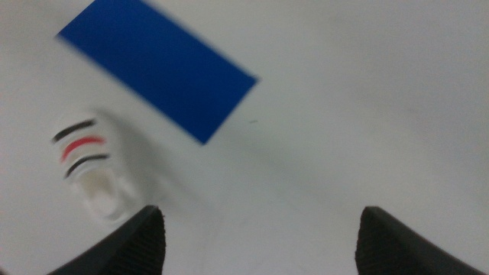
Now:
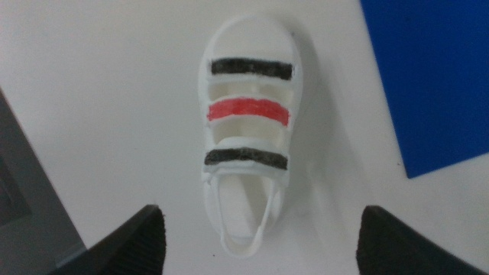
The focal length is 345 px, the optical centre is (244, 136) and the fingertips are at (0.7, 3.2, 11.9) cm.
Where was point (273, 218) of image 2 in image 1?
[130, 197]
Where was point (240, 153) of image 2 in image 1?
[78, 162]
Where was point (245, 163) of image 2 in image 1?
[81, 164]
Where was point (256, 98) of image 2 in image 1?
[80, 139]
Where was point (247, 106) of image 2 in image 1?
[77, 143]
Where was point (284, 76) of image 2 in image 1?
[90, 124]
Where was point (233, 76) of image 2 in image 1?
[66, 136]
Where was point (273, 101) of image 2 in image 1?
[89, 136]
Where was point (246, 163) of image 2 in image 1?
[82, 164]
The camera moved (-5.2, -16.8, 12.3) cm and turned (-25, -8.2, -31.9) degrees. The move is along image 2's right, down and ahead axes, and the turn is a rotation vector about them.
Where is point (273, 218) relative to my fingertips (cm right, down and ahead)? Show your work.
In image 1: (130, 197)
Lens distortion: small
Corrected for the turn = (130, 197) rotated by (25, 8.2, 31.9) degrees = (203, -6)
Parallax in y = -6 - 218 = -224 px
Pixels from centre = -6 - 136 = -142 px
Depth = (focal length * move down - pixels from centre * move ahead) / parallax = (345 * (-16.8) - (-142) * 12.3) / (-224) = (-5796 - (-1746.6)) / (-224) = -4049.4 / (-224) = 18.1 cm
Right of the camera = (x - centre x) * depth / focal length = (273 - 244) * 18.1 / 345 = 1.5 cm
Down from the camera = (y - centre y) * depth / focal length = (218 - 136) * 18.1 / 345 = 4.3 cm
Offset = (right, down, depth) - fingertips = (1.5, 4.3, 18.1) - (0.7, 3.2, 11.9) = (0.8, 1.1, 6.2) cm
Between the fingers? no
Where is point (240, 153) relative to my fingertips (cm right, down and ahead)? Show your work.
In image 1: (78, 162)
Lens distortion: small
Corrected for the turn = (78, 162) rotated by (25, 8.2, 31.9) degrees = (173, -71)
Parallax in y = -71 - 153 = -224 px
Pixels from centre = -71 - 136 = -207 px
Depth = (focal length * move down - pixels from centre * move ahead) / parallax = (345 * (-16.8) - (-207) * 12.3) / (-224) = (-5796 - (-2546.1)) / (-224) = -3249.9 / (-224) = 14.5 cm
Right of the camera = (x - centre x) * depth / focal length = (240 - 244) * 14.5 / 345 = -0.2 cm
Down from the camera = (y - centre y) * depth / focal length = (153 - 136) * 14.5 / 345 = 0.7 cm
Offset = (right, down, depth) - fingertips = (-0.2, 0.7, 14.5) - (0.7, 3.2, 11.9) = (-0.9, -2.5, 2.6) cm
Between the fingers? no
